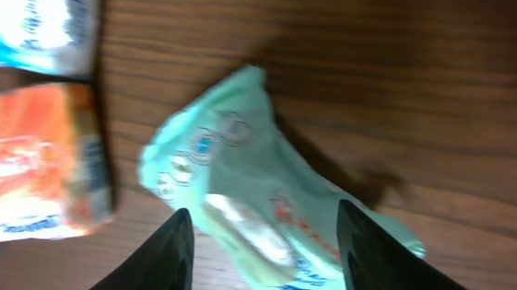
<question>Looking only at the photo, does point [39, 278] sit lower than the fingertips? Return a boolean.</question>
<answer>True.</answer>
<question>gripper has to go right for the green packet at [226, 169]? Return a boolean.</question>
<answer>False</answer>
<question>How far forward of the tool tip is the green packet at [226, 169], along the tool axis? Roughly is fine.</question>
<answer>2 centimeters.</answer>
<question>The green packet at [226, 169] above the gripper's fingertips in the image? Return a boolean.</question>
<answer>True.</answer>
